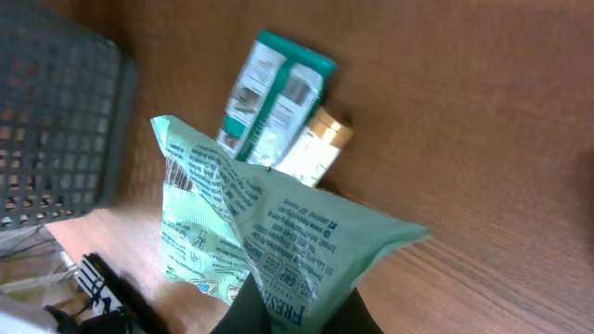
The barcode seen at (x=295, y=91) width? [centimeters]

3.2

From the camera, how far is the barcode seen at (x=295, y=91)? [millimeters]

388

